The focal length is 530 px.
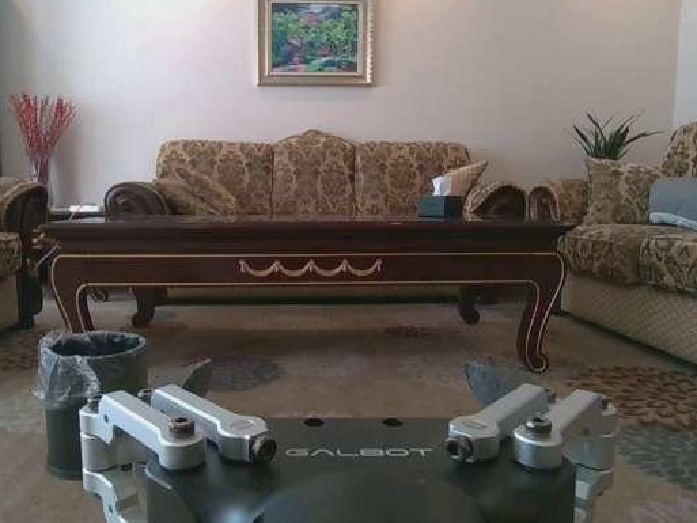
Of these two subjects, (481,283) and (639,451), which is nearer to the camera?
(639,451)

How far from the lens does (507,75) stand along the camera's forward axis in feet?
12.267

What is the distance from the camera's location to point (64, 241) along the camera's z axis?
157.6cm

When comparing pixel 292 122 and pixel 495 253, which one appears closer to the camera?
pixel 495 253

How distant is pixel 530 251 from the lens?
1.767 metres

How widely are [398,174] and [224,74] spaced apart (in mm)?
1381

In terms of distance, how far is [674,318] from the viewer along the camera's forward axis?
6.164 feet

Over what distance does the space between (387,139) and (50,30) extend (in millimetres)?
2403

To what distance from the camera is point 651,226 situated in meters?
2.307

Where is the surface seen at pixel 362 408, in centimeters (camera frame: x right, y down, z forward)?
(3.6, 40.7, 149.3)

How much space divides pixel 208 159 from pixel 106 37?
3.784 feet

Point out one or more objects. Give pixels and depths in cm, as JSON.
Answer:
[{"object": "tissue box", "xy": [439, 204], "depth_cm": 201.8}]

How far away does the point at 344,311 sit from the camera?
272.4cm

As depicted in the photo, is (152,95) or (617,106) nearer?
(152,95)

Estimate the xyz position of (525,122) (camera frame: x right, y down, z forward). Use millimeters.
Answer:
(1233, -975, 3785)

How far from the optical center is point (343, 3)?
140.36 inches

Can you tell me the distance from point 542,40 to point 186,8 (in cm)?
245.8

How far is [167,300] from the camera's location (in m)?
2.794
